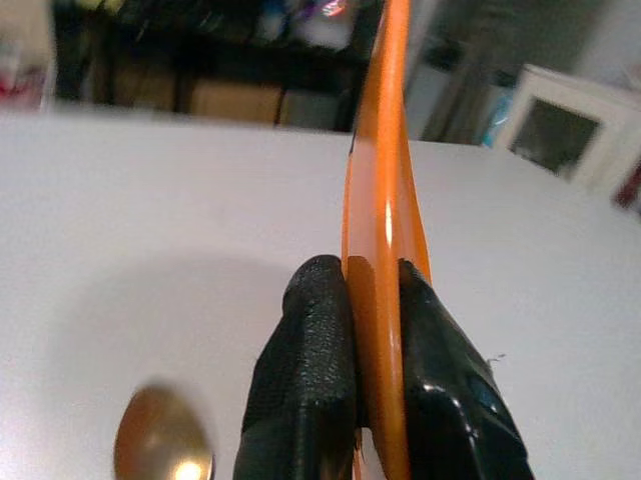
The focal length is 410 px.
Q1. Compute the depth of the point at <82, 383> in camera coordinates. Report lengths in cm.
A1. approx. 21.5 centimetres

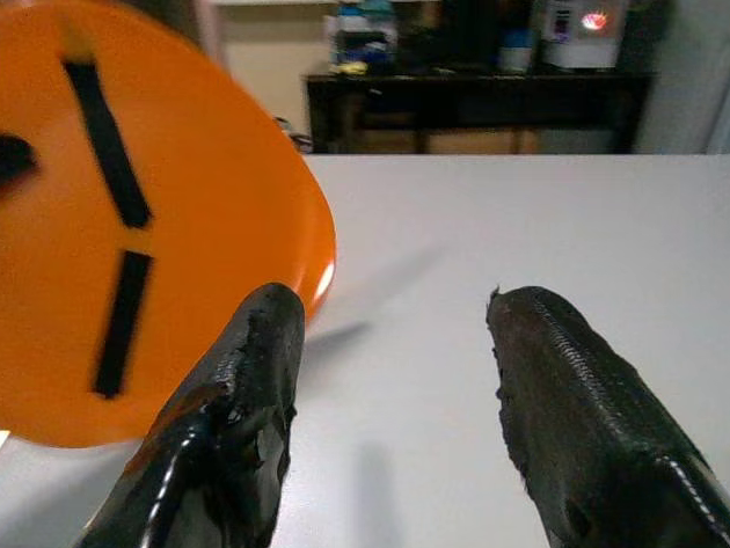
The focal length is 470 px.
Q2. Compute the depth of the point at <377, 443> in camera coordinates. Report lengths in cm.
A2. approx. 24.9 centimetres

